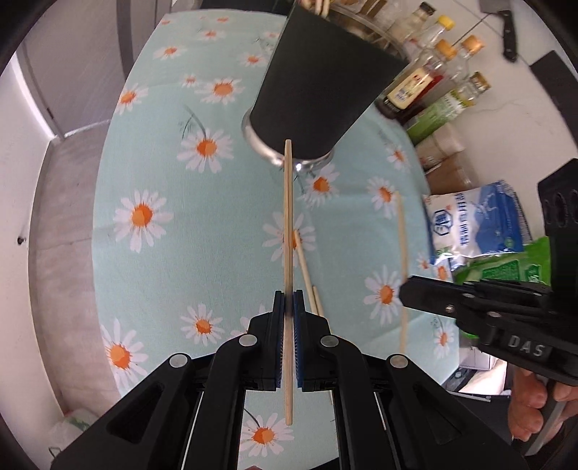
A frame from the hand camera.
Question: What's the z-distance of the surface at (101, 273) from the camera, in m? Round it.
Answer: 0.15

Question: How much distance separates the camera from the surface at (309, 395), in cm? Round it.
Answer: 19

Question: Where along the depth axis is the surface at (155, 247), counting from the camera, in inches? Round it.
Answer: 7

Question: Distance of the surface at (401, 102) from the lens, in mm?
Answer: 300

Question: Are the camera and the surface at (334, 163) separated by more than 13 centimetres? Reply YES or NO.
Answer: YES.

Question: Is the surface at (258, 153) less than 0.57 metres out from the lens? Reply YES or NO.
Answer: YES.

